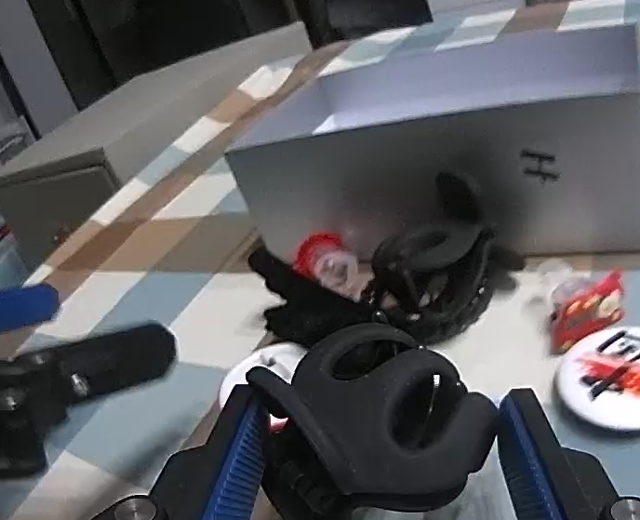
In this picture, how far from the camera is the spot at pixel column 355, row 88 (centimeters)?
Close to 30.9cm.

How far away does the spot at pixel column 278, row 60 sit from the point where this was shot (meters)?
The depth is 0.691m.

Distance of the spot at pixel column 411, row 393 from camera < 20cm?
yes

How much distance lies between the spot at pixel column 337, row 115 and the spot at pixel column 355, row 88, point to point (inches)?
Close to 0.8in.

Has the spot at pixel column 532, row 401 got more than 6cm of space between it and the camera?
yes

